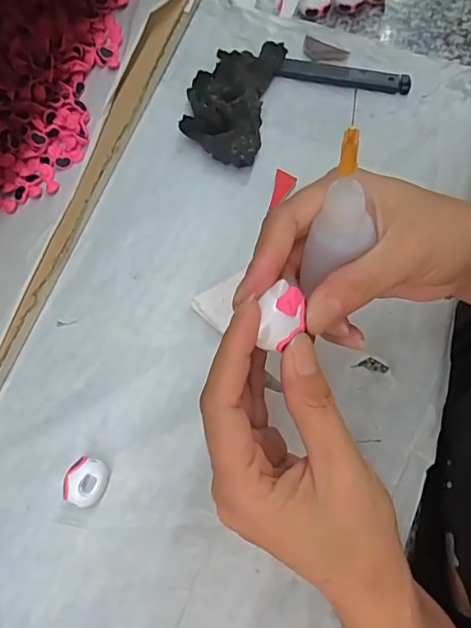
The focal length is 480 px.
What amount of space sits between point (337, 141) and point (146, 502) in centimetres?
28.2

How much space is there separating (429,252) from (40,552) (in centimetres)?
25.0

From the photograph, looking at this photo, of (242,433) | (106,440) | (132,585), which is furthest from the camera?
(106,440)

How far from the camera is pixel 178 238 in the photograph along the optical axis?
0.33 m

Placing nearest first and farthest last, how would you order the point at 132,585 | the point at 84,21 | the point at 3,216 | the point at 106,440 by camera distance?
the point at 132,585 < the point at 106,440 < the point at 3,216 < the point at 84,21

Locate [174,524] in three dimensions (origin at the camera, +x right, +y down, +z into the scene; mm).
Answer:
(-34, 116, 264)

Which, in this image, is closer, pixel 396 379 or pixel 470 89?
pixel 396 379

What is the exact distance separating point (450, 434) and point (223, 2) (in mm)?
384

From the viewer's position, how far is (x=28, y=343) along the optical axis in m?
0.31

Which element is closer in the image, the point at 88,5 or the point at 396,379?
the point at 396,379

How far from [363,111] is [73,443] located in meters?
0.31

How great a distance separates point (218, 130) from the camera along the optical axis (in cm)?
34.1

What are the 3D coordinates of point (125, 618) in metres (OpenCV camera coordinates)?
(-0.058, 0.159, 0.249)

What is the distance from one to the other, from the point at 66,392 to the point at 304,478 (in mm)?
174

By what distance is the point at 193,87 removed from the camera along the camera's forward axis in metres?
0.36

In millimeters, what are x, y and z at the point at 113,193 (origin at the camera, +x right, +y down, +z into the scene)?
(-87, -86, 343)

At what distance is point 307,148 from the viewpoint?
1.175ft

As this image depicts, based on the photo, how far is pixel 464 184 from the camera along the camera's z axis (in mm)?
344

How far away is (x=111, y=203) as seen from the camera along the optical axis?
1.113 ft

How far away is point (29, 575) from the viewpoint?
0.26 m

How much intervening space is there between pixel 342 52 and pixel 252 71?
3.21 inches

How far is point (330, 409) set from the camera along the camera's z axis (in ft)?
0.57

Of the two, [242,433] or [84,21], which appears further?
[84,21]
